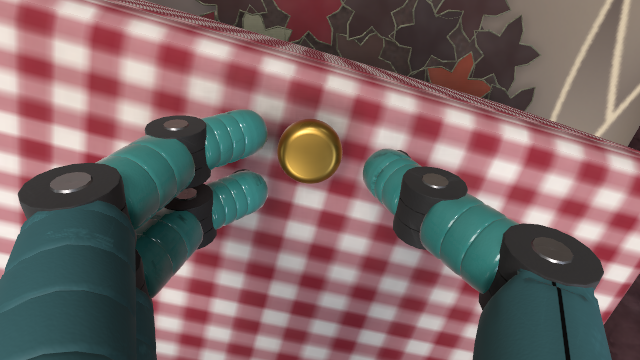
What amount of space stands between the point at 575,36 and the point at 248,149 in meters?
0.35

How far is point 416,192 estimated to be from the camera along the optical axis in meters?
0.10

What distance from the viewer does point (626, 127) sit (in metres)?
0.35

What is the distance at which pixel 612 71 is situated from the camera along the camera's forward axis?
333mm

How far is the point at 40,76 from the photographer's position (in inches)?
5.53

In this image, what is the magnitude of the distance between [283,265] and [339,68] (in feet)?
0.31

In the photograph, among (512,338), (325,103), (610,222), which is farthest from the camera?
(610,222)

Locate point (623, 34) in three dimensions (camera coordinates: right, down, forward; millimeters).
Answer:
(271, -130, 324)

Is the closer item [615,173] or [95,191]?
[95,191]

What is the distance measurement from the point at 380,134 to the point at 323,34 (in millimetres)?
205

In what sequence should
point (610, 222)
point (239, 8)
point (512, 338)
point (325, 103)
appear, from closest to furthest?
point (512, 338)
point (325, 103)
point (610, 222)
point (239, 8)

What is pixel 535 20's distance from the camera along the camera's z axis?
32.1 centimetres

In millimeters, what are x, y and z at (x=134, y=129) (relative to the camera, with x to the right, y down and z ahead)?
(-76, -21, 148)

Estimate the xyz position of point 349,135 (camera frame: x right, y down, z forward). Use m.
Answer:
(0.012, -0.018, 0.150)

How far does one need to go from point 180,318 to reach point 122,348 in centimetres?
15.0

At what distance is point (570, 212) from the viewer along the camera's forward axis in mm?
164

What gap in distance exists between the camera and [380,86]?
149mm

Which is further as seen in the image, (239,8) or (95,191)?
(239,8)

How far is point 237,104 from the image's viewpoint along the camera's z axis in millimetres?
145

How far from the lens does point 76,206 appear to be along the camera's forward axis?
0.07 metres

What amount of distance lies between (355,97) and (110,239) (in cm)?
10.7

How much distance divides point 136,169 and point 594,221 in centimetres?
18.7

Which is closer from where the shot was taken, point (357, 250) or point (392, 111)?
point (392, 111)
